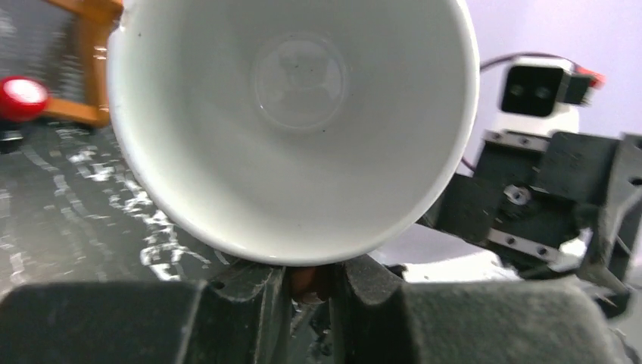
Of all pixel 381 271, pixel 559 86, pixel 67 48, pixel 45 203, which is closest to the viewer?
pixel 381 271

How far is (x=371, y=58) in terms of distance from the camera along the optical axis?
0.121 m

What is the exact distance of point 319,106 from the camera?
146 mm

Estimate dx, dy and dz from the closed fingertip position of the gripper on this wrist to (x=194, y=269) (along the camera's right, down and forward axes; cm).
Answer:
(-15.5, 9.1, 27.4)

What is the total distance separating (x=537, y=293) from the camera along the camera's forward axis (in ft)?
0.109

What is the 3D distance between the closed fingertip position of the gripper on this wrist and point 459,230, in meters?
0.154

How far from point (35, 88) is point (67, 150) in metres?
0.092

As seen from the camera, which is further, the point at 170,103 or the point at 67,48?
the point at 67,48

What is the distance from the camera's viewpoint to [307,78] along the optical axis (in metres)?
0.144

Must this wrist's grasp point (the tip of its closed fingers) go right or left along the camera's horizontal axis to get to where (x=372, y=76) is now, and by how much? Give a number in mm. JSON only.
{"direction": "right", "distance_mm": 24}

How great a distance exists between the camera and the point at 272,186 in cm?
11.8

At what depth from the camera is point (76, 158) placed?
1.192 feet

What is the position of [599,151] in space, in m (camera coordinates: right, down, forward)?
(0.194, -0.023, 0.220)

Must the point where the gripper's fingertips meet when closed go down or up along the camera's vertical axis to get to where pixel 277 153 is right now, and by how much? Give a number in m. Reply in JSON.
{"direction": "up", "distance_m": 0.031}

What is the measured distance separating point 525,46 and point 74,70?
757 millimetres

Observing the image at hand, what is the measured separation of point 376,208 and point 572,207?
21.1 cm

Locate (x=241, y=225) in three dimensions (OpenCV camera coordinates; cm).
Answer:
(-2.2, 1.2, 9.7)

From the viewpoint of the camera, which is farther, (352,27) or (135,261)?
(135,261)

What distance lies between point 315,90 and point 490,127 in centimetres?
67.0

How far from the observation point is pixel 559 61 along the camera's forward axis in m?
0.250

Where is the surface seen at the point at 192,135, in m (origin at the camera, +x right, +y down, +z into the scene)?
(-0.040, -0.016, 0.108)

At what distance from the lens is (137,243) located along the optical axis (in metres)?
0.378

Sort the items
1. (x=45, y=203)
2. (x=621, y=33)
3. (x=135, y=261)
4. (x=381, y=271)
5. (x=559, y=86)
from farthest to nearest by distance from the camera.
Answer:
(x=621, y=33) > (x=135, y=261) > (x=45, y=203) > (x=559, y=86) > (x=381, y=271)

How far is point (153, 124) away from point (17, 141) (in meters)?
0.331

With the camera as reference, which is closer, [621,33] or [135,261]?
[135,261]

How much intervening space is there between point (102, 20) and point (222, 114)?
16.13 inches

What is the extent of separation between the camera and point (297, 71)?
0.143m
